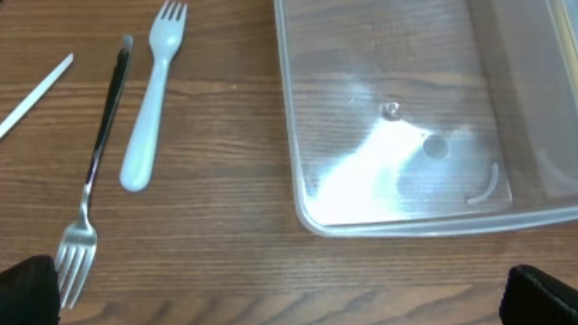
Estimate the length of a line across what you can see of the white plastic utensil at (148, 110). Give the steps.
Actual size ≈ 15.7 cm
Opposite edges: (130, 191), (174, 1)
Apparent size = √((174 - 130)² + (191 - 1)²) = 195 px
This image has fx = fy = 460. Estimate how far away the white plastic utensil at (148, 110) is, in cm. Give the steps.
Distance = focal length × actual size / apparent size = 460 × 15.7 / 195 = 37.0 cm
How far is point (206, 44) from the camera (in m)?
0.37
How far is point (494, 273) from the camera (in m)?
0.32
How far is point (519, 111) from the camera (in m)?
0.36
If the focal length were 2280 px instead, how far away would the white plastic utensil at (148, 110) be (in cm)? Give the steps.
Distance = focal length × actual size / apparent size = 2280 × 15.7 / 195 = 183.6 cm
